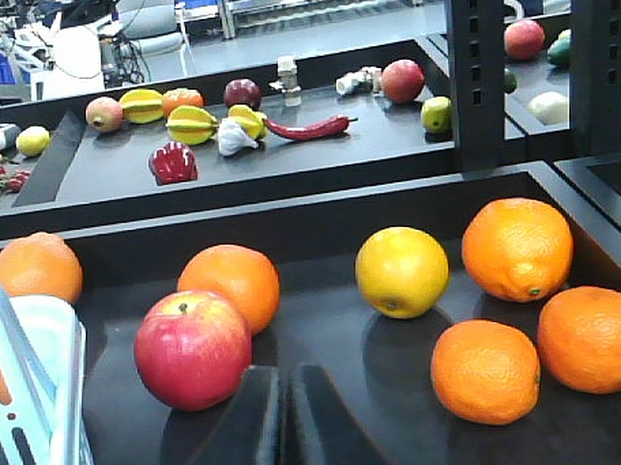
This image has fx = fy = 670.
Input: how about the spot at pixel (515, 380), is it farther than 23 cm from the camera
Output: yes
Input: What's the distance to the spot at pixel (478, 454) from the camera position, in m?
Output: 0.469 m
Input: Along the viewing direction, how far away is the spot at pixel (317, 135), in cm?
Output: 119.5 cm
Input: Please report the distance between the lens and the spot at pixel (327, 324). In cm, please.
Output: 65.7 cm
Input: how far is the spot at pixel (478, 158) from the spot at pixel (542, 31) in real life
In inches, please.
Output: 30.5 in
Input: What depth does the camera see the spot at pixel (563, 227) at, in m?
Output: 0.611 m
